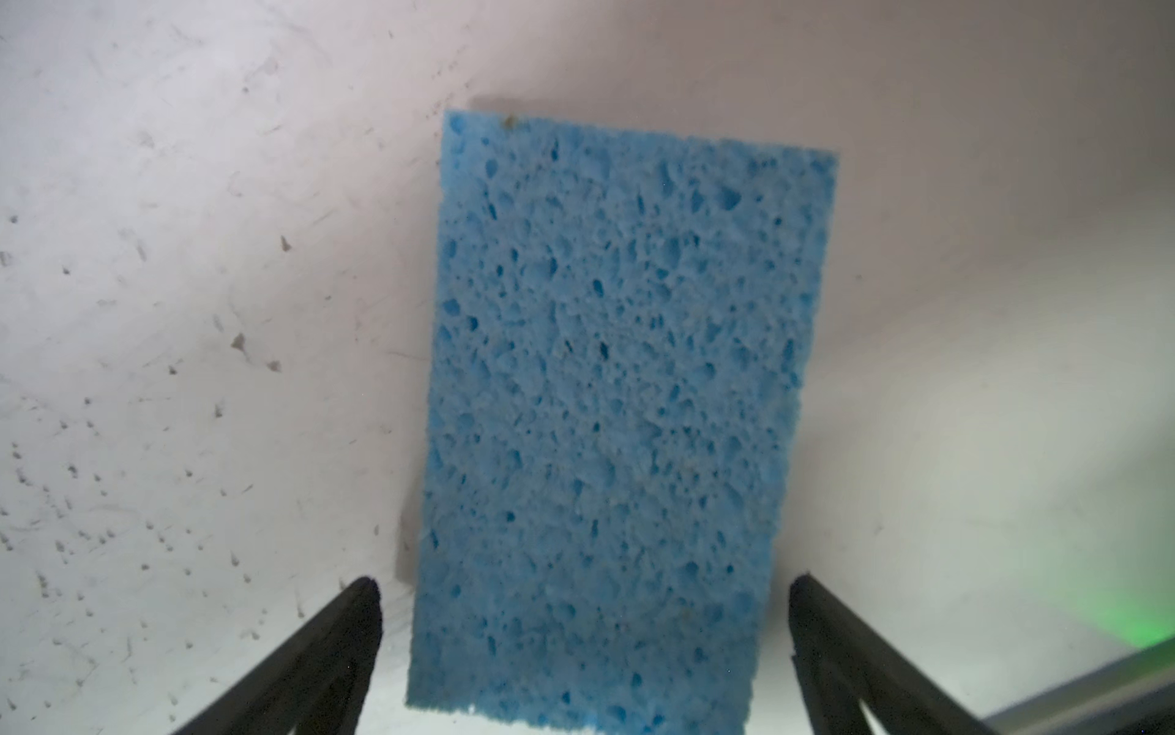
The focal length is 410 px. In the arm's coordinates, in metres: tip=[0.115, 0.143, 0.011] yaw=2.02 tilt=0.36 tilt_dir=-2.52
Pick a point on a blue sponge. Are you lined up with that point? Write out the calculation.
Blue sponge: pixel (611, 413)
Where the gripper would land: (587, 599)
Gap right in the image ≈ 0.005 m
Gap up in the image ≈ 0.043 m
Image right, in the arm's axes = (cos(yaw), sin(yaw)) = (cos(2.02), sin(2.02)) = (-0.434, 0.901)
Image up, in the arm's axes = (-sin(yaw), cos(yaw)) = (-0.901, -0.434)
Move = gap right × image right + gap up × image up = 0.005 × (-0.434, 0.901) + 0.043 × (-0.901, -0.434) = (-0.041, -0.014) m
Target = tip + move = (0.115, 0.143) + (-0.041, -0.014) = (0.074, 0.129) m
Distance to move = √((-0.041)² + (-0.014)²) = 0.043 m
Lined up (within 0.02 m)? 0.043 ≥ 0.02, so no
